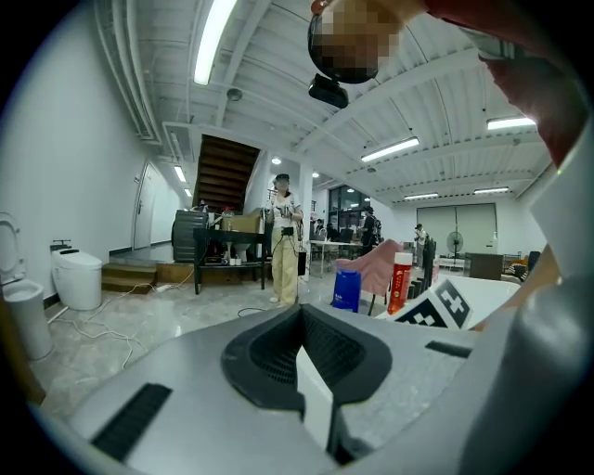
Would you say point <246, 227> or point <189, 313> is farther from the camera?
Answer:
Point <246, 227>
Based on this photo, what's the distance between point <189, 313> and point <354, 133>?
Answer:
Around 3.76 m
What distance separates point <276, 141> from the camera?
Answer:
Around 2.66 m
